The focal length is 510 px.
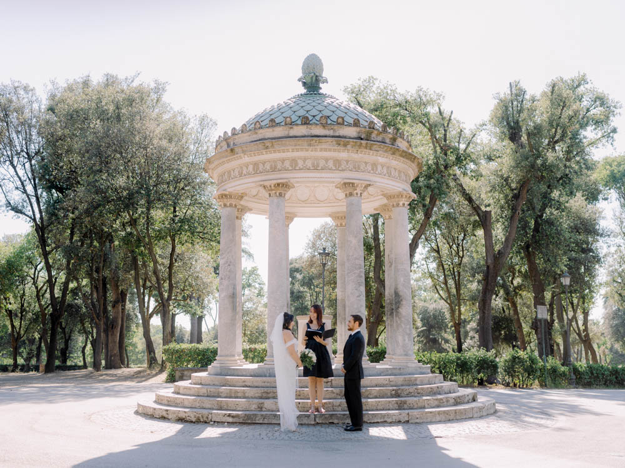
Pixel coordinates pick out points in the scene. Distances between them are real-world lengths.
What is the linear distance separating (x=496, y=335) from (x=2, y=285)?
143ft

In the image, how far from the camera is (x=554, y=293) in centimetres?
3688

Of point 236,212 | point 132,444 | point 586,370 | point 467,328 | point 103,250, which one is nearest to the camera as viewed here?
point 132,444

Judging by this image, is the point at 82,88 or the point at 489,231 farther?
the point at 82,88

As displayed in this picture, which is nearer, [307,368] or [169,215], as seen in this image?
[307,368]

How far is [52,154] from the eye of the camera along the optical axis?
1238 inches

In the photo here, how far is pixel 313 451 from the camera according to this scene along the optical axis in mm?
8039

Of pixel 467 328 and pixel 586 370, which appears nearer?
pixel 586 370

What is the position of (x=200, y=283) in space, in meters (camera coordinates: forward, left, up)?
(37.88, 8.40, -3.70)

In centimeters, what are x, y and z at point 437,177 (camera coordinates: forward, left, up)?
(2639, -651, 294)

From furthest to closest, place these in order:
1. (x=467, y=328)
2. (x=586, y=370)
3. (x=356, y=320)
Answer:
(x=467, y=328)
(x=586, y=370)
(x=356, y=320)

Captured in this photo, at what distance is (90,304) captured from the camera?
34969mm

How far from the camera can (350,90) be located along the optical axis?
30.4 metres

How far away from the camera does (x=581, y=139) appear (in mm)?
28922

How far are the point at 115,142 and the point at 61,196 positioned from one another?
902cm

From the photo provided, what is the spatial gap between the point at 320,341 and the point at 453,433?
3.16 m

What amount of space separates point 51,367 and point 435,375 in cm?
2944

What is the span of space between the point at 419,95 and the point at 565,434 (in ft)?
70.3

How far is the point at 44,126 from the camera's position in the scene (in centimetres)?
3161

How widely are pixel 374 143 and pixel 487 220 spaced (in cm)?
1621

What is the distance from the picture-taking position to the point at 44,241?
33.7 metres

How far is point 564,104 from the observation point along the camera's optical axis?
28.0m

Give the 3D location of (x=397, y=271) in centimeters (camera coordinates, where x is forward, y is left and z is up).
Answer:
(1555, -260, -115)
